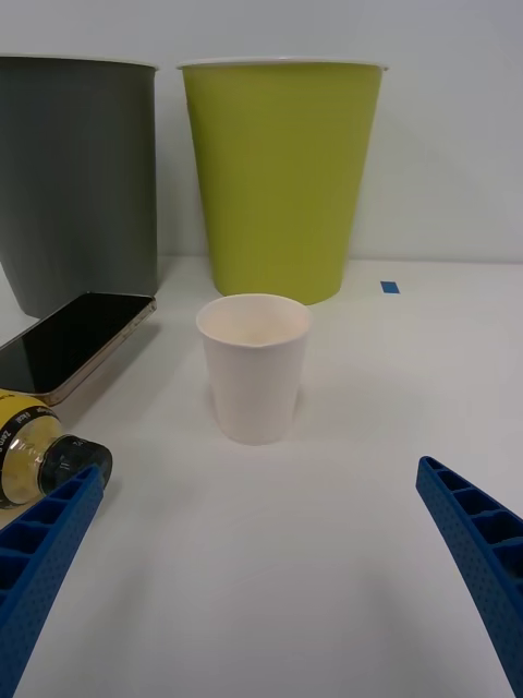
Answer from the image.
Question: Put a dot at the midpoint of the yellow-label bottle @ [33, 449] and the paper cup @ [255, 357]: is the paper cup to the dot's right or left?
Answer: right

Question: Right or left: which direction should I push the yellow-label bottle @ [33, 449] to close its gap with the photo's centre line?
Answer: right

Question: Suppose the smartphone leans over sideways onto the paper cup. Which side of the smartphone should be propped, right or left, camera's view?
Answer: right

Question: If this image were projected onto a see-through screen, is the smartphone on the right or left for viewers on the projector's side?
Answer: left

